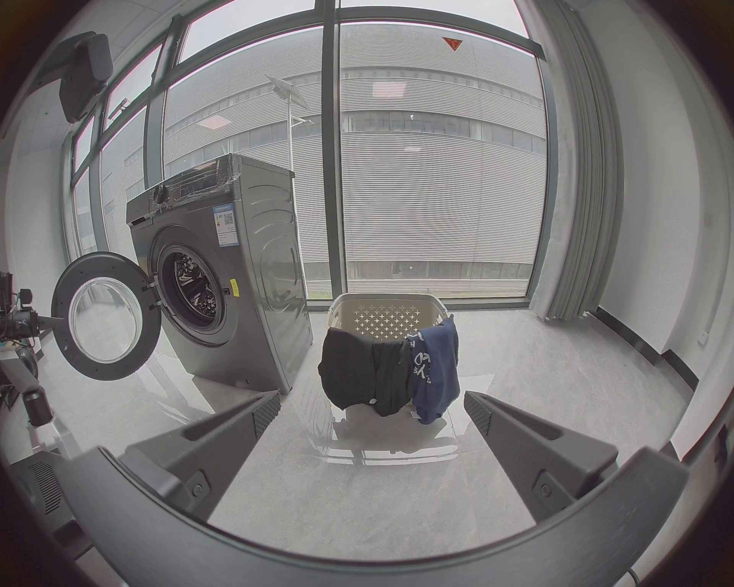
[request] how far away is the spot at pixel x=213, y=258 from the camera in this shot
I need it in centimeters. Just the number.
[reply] 47.6
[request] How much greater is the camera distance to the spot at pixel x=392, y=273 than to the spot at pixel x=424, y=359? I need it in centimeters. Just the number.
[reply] 79.6
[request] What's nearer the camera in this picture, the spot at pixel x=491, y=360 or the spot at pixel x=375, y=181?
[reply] spot at pixel x=491, y=360
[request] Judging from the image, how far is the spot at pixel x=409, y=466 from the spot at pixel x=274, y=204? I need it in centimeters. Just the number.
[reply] 93.8
